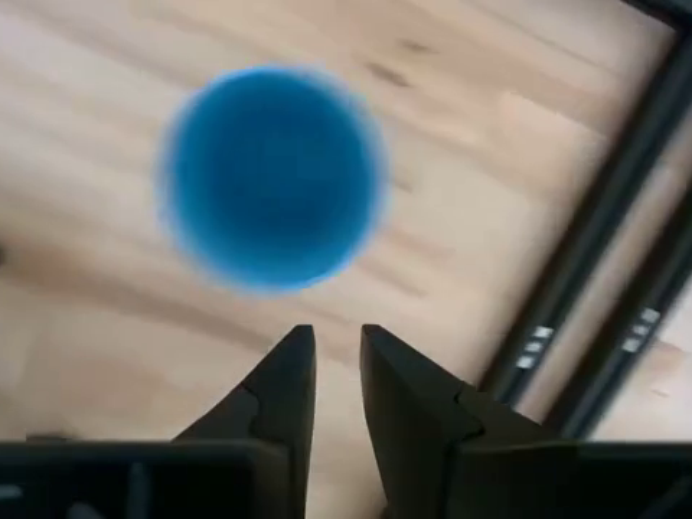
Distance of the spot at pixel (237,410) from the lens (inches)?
About 2.5 in
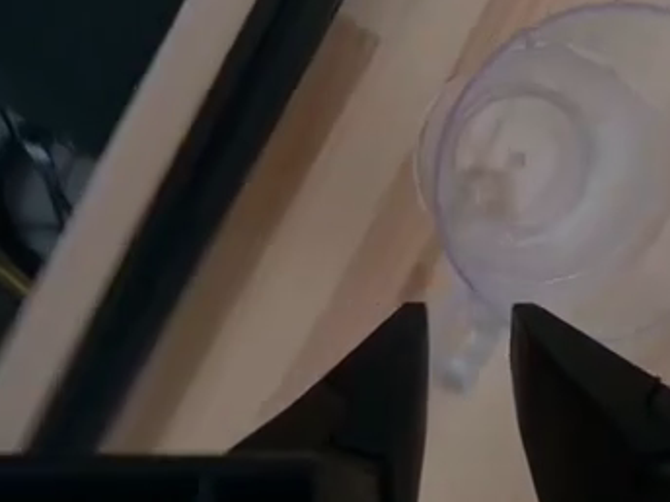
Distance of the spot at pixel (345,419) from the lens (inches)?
About 2.6 in
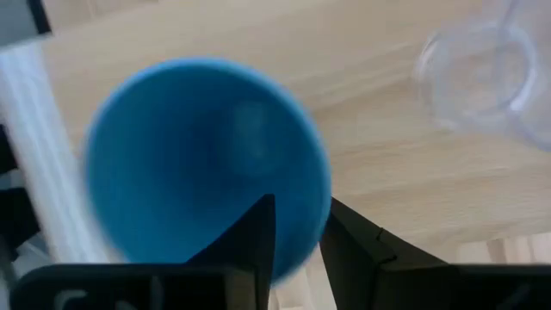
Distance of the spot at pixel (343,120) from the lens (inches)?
About 7.0 in
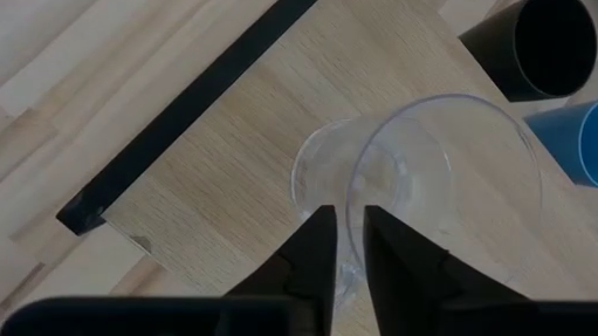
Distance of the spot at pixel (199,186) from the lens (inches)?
About 7.1 in
